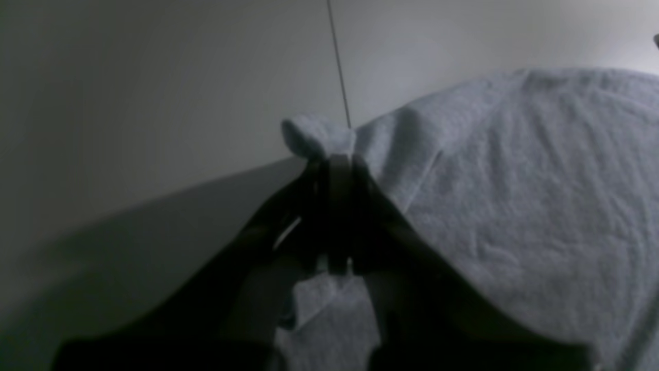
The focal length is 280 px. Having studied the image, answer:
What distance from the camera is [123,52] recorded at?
161mm

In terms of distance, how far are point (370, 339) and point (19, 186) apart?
19.0 centimetres

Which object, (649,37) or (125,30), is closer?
(125,30)

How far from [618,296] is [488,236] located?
91 millimetres

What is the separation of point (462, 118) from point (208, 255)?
17.1 centimetres

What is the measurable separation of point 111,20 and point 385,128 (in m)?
0.18

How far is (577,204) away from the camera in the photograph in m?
0.18

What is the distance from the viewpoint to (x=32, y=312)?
124mm

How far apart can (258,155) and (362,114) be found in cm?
6.8

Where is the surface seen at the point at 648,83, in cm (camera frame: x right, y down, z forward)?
(25.4, -8.5, 22.0)

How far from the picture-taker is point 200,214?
14.5 centimetres

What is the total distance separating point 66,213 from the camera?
136 millimetres

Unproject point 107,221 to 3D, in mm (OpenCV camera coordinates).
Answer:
(-113, 17, 138)

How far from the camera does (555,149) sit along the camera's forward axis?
189 millimetres

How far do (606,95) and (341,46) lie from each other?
0.20 meters

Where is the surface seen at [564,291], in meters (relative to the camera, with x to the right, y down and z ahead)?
(0.136, 0.061, 0.164)

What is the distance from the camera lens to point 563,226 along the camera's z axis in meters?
0.17

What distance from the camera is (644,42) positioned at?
0.23 metres

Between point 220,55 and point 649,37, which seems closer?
point 220,55

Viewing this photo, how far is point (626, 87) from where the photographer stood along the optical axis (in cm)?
21.5

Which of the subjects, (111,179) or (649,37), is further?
(649,37)
